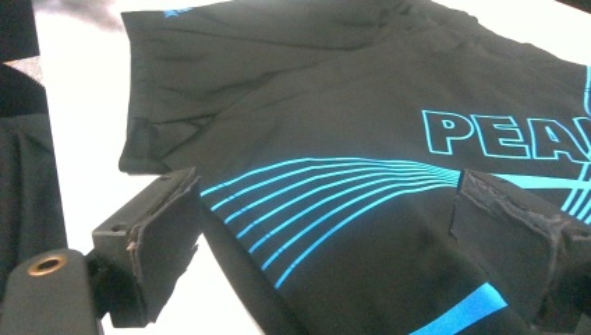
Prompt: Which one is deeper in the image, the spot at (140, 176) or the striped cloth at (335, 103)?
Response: My answer is the striped cloth at (335, 103).

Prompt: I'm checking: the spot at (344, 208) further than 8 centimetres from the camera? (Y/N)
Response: Y

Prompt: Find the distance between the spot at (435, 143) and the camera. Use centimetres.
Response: Estimated at 20 centimetres.

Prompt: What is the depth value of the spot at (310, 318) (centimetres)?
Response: I'd say 13 centimetres.

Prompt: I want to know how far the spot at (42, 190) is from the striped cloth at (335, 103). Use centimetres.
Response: Estimated: 20 centimetres.

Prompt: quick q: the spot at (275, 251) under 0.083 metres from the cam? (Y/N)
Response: N

